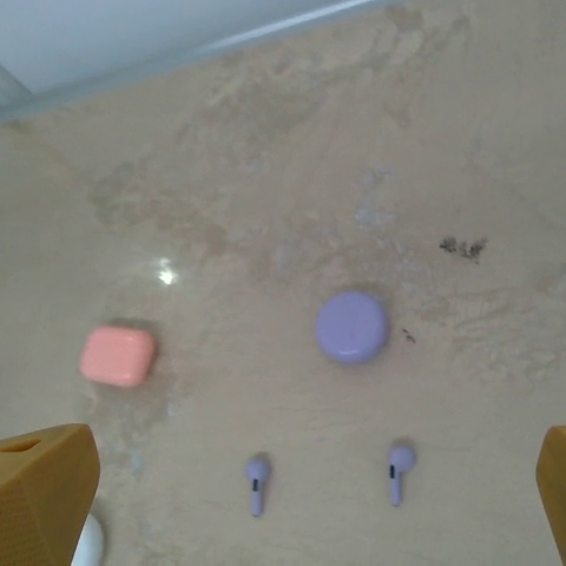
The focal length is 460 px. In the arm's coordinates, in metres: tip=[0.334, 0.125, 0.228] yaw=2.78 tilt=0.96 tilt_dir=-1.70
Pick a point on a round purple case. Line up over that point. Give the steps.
Round purple case: at (351, 327)
Going straight down, the gripper lands at: (431, 492)
Error right in the picture ≈ -0.038 m
Error up in the picture ≈ 0.100 m
Picture right, in the arm's axes = (cos(yaw), sin(yaw)) = (cos(2.78), sin(2.78)) = (-0.935, 0.354)
Picture up, in the arm's axes = (-sin(yaw), cos(yaw)) = (-0.354, -0.935)
Move = error right × picture right + error up × picture up = -0.038 × (-0.935, 0.354) + 0.100 × (-0.354, -0.935) = (0.000, -0.107) m
Target = tip + move = (0.334, 0.125) + (0.000, -0.107) = (0.334, 0.018) m
Distance to move = √(0.000² + (-0.107)²) = 0.107 m
Already lined up (within 0.02 m)? 0.107 ≥ 0.02, so no
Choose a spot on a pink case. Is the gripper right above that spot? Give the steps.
Pink case: at (119, 355)
Going straight down, the gripper lands at: (431, 492)
Error right in the picture ≈ -0.221 m
Error up in the picture ≈ 0.098 m
Picture right, in the arm's axes = (cos(yaw), sin(yaw)) = (cos(2.78), sin(2.78)) = (-0.935, 0.354)
Picture up, in the arm's axes = (-sin(yaw), cos(yaw)) = (-0.354, -0.935)
Move = error right × picture right + error up × picture up = -0.221 × (-0.935, 0.354) + 0.098 × (-0.354, -0.935) = (0.172, -0.170) m
Target = tip + move = (0.334, 0.125) + (0.172, -0.170) = (0.506, -0.045) m
Distance to move = √(0.172² + (-0.170)²) = 0.242 m
Lined up (within 0.02 m)? 0.242 ≥ 0.02, so no
